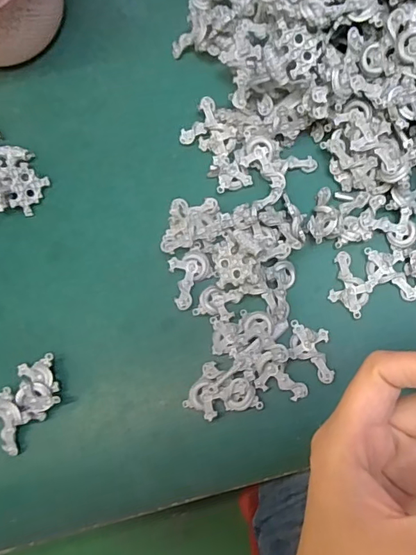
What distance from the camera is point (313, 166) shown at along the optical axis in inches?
14.92

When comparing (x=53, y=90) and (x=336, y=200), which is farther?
(x=53, y=90)

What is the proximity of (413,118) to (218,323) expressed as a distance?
20.6 cm

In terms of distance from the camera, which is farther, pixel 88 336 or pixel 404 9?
pixel 88 336

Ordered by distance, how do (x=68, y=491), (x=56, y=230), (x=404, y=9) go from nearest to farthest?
(x=404, y=9) → (x=68, y=491) → (x=56, y=230)

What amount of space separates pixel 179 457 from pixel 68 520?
96 mm

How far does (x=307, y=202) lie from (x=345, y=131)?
61 millimetres

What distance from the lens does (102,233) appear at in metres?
0.40

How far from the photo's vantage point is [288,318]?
0.35 m

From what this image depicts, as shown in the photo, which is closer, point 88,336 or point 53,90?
point 88,336

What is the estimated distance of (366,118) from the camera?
1.158 feet

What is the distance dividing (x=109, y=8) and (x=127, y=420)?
1.158ft

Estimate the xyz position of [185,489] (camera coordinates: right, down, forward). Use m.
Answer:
(-0.014, 0.155, 0.336)

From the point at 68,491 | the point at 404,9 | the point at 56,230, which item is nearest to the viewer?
the point at 404,9

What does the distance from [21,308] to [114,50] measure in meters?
0.23

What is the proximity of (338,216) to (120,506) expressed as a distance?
0.27 meters

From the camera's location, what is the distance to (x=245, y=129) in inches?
15.11

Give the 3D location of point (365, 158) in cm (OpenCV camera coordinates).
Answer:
(12.1, -9.0, 35.0)

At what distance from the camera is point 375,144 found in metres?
0.34

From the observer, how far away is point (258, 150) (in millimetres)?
375

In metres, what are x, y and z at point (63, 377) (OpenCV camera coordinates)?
(-0.107, 0.079, 0.378)

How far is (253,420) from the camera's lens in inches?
13.35

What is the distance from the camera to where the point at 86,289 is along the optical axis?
1.280ft
